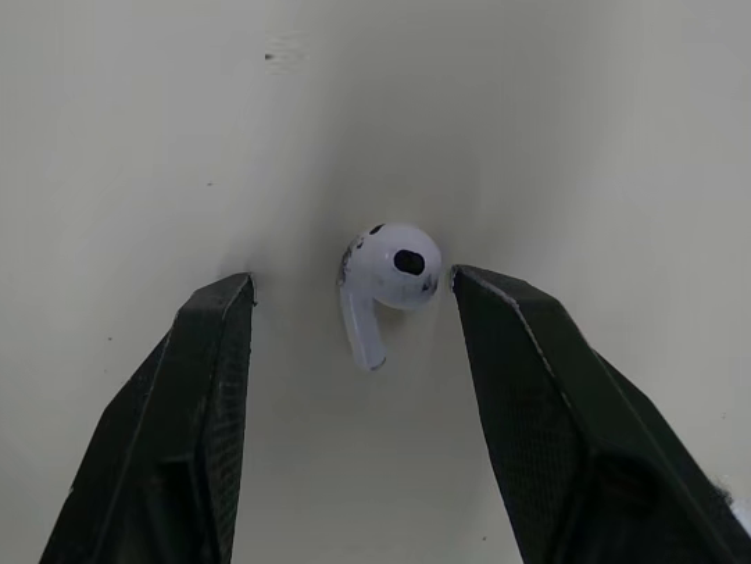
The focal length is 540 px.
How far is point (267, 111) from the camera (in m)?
0.096
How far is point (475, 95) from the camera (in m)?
0.096
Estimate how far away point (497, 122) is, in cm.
9.8
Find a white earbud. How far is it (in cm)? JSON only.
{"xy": [386, 274], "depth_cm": 9.6}
